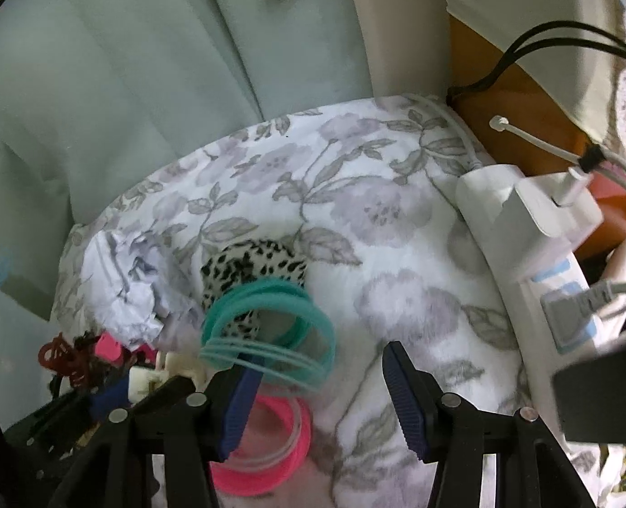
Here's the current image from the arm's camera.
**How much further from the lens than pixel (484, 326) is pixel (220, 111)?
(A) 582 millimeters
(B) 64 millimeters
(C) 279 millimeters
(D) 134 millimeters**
D

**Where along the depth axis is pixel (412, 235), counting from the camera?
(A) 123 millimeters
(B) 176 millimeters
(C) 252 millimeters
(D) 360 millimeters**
B

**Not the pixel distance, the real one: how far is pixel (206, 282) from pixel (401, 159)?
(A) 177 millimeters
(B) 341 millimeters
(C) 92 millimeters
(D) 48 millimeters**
A

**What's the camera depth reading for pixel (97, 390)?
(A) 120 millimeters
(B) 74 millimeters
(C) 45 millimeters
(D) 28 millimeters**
A

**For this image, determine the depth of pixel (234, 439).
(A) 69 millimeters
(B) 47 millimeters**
A

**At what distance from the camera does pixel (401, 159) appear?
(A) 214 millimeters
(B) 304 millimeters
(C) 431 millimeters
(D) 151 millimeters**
A

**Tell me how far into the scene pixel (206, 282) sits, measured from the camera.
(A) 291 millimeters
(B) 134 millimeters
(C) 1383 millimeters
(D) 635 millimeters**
B

